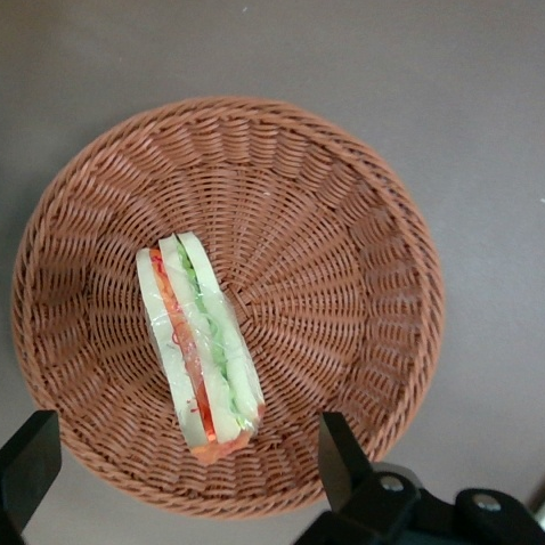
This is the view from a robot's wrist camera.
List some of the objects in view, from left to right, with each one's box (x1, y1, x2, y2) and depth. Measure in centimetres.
1. brown wicker basket: [13, 98, 444, 519], 32.7 cm
2. wrapped sandwich: [137, 233, 265, 464], 25.6 cm

